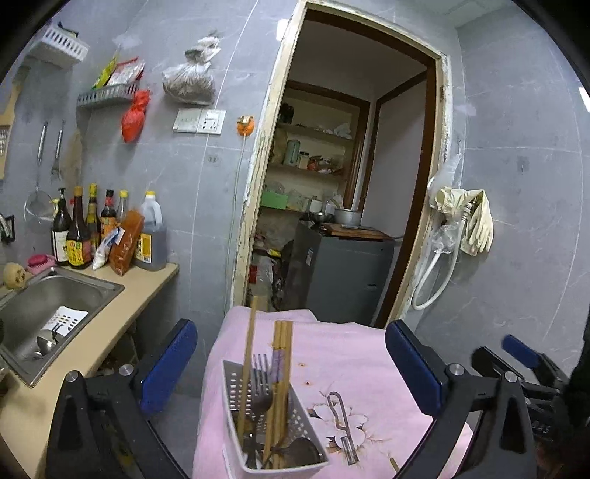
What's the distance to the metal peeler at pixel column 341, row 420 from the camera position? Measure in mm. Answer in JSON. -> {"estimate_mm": 295}
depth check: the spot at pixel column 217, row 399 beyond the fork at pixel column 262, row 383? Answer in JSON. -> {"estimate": true}
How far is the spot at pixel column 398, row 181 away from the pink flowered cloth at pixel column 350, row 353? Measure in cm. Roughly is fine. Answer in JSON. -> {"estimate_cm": 125}
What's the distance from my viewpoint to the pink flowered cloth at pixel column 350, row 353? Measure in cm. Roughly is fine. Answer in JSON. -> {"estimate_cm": 47}
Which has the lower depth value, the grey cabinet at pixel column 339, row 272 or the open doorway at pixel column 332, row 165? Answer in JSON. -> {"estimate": "grey cabinet"}
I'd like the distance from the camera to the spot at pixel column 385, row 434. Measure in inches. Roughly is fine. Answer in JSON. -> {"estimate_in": 10}
